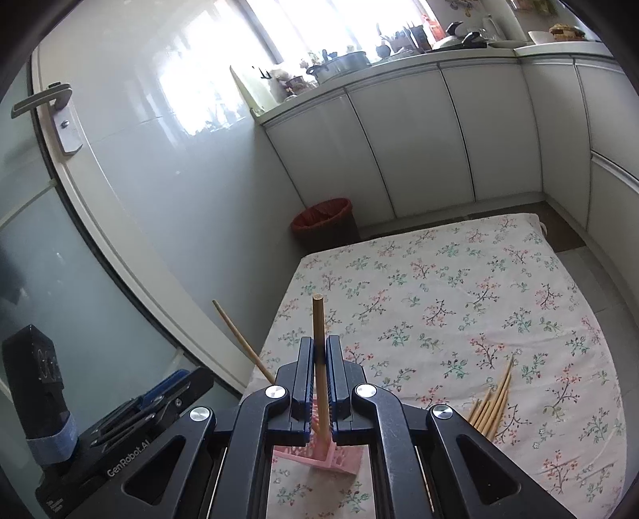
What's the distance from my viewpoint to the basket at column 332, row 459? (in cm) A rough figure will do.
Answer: 18 cm, roughly.
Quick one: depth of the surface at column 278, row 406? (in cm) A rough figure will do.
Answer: Estimated at 7 cm.
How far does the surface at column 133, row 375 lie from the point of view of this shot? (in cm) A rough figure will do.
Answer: The camera is 27 cm from the surface at column 133, row 375.
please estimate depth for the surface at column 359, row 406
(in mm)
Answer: The surface at column 359, row 406 sits about 77 mm away.
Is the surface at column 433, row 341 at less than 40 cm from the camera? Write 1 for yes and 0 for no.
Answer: 1
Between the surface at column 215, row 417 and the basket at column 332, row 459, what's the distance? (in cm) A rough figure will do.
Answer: Straight line: 17 cm.
